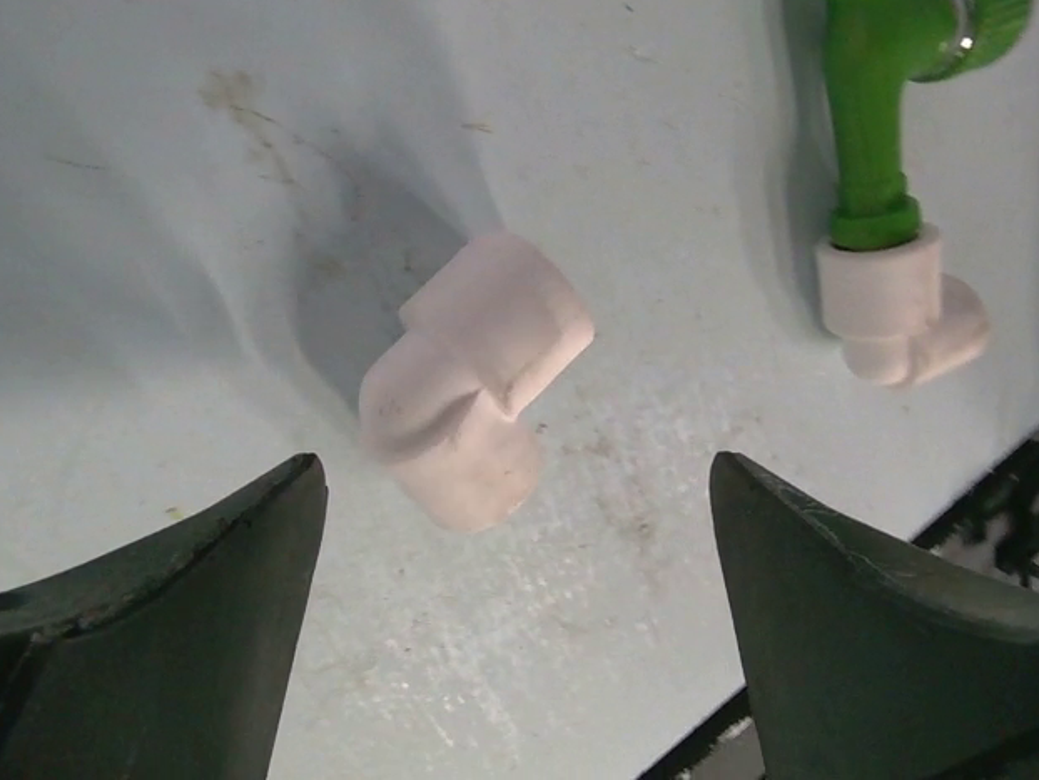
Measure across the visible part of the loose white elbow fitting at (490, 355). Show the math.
Actual size ≈ 6.2 cm
Endpoints: (412, 498), (545, 256)
Size in the image = √((545 - 412)² + (498 - 256)²) = 276 px
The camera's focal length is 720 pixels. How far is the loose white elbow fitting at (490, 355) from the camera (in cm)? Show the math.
Distance = focal length · actual size / size in the image = 720 · 6.2 / 276 = 16.2 cm
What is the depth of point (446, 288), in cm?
15.7
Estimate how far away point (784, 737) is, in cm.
10.8
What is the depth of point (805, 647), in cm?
9.9
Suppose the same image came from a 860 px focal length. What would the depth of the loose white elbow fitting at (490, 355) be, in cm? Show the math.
Distance = focal length · actual size / size in the image = 860 · 6.2 / 276 = 19.3 cm
